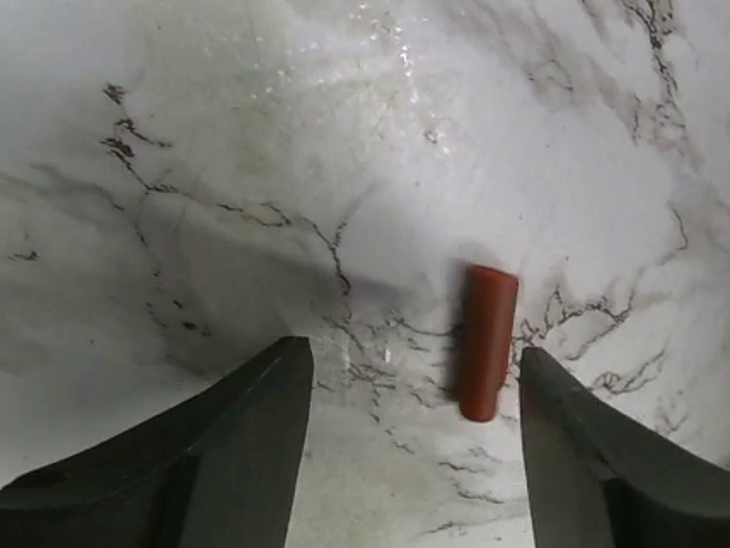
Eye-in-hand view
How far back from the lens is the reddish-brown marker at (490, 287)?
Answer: About 170mm
